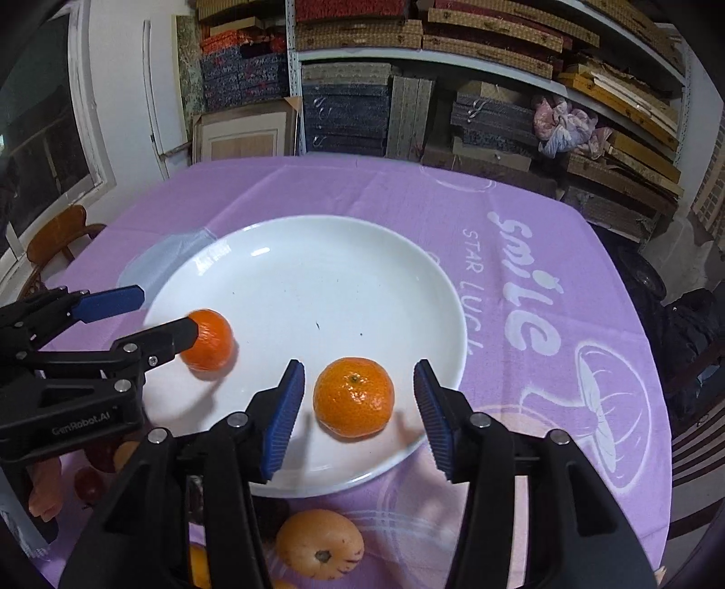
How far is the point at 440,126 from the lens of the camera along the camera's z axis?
1.061 meters

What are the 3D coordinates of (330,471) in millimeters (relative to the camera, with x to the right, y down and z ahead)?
(-15, 94, 130)

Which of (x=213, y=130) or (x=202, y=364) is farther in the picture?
(x=213, y=130)

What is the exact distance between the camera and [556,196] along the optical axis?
37.48 inches

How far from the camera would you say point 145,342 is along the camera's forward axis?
9.7 centimetres

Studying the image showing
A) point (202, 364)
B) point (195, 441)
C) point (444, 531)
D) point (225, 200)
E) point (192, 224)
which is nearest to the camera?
point (195, 441)

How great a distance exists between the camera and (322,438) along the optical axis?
0.521 feet

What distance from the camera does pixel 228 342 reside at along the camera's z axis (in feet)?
0.584

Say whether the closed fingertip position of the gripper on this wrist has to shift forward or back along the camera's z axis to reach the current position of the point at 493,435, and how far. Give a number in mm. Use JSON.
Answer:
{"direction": "back", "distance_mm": 65}

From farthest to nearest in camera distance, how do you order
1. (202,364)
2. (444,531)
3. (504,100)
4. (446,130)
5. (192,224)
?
(446,130) → (504,100) → (192,224) → (202,364) → (444,531)

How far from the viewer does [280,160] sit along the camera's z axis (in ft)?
1.764

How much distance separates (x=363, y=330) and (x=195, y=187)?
19.34 inches

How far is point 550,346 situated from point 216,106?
1.766 m

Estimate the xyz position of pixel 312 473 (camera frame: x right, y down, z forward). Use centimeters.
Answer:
(-2.5, 9.6, 13.0)

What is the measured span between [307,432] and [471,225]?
1.050 ft

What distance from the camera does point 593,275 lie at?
0.942 feet

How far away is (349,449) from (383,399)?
0.040m

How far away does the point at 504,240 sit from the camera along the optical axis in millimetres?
326

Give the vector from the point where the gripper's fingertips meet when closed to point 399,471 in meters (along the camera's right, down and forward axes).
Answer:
(0.026, 0.074, 0.022)

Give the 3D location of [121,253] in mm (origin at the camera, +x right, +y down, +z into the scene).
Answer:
(-384, -74, 325)

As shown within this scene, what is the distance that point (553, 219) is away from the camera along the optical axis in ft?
1.262

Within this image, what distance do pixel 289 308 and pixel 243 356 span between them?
0.059 meters

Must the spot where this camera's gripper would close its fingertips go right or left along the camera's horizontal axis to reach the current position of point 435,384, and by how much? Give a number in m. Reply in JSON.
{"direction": "right", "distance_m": 0.027}

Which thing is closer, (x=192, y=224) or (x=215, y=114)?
(x=192, y=224)

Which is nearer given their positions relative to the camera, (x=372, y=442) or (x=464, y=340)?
(x=372, y=442)

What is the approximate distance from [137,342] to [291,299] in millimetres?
156

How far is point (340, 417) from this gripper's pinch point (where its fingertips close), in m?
0.034
